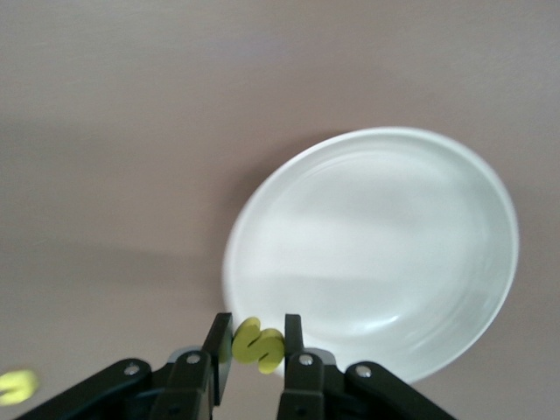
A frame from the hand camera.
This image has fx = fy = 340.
**Compare the depth of the point at (x=349, y=40) and the point at (x=411, y=321); which is closer to the camera?
[a] the point at (x=349, y=40)
[b] the point at (x=411, y=321)**
[a]

**what depth is the beige plate at (x=376, y=254) at
[a] 24.8cm
[b] 112.0cm
[c] 52.7cm
[d] 11.7cm**
[a]

**Tell me how far into the scene the point at (x=59, y=289) sits, measured from the camera.
[a] 12.4cm
[b] 25.2cm**
[b]

**Please tell me the depth of the point at (x=230, y=221) as seen from the camera.
[a] 11.7cm
[b] 24.0cm
[c] 49.0cm
[d] 100.2cm**
[b]

**Say the depth of the point at (x=325, y=153).
[a] 21.1cm
[b] 12.2cm
[c] 62.9cm
[d] 36.4cm**
[a]

**If I'm looking through this camera, how far away is the point at (x=352, y=226)?
[a] 24.0cm
[b] 9.5cm
[c] 15.1cm
[d] 38.1cm**
[a]

**camera to the point at (x=479, y=326) distance pls
[a] 13.1cm
[b] 24.8cm
[c] 47.1cm
[d] 89.5cm**
[b]

